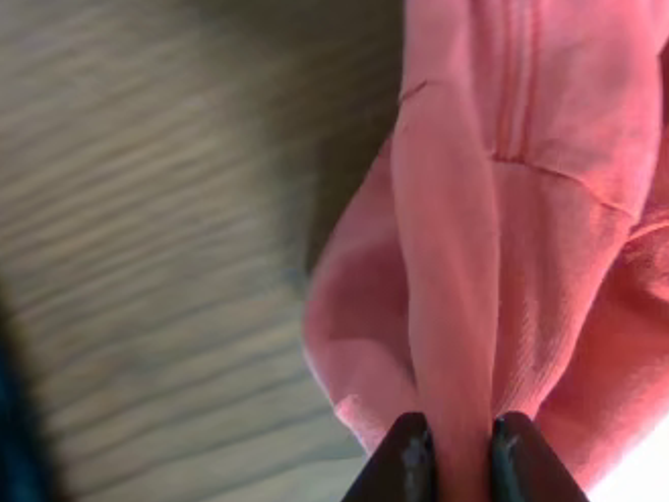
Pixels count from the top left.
[request] Please compare the spot at (125, 25) and the spot at (556, 246) and say which is nearer to the camera.
A. the spot at (125, 25)
B. the spot at (556, 246)
[reply] B.
[request] what depth is the spot at (33, 108) at
A. 0.219 m
B. 0.398 m
[reply] A.
[request] I want to know how far the spot at (271, 78) is from the camera.
A. 0.342 m
B. 0.127 m
C. 0.561 m
D. 0.208 m
[reply] D.
